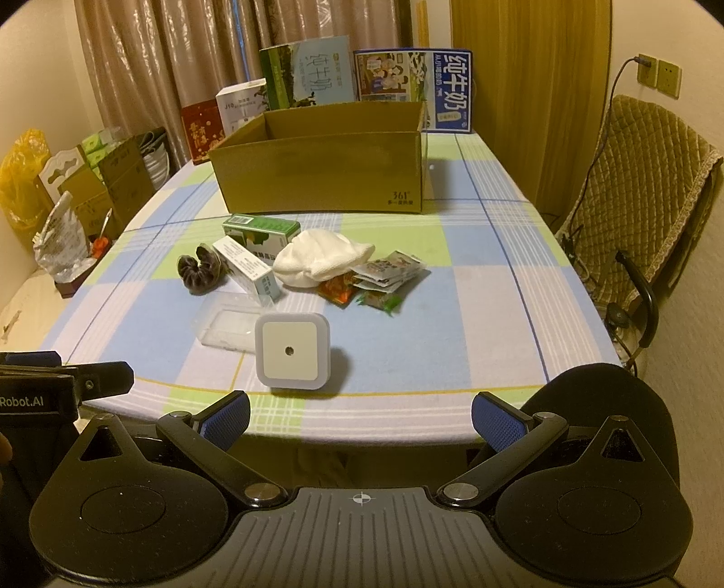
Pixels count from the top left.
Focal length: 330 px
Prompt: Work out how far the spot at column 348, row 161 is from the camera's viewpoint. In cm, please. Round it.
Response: 45 cm

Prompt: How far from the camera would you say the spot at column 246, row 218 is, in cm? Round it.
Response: 43 cm

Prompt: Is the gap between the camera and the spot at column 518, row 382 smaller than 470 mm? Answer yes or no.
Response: Yes

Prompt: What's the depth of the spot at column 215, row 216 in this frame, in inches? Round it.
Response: 23 in

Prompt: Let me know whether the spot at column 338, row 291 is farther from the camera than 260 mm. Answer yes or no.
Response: Yes

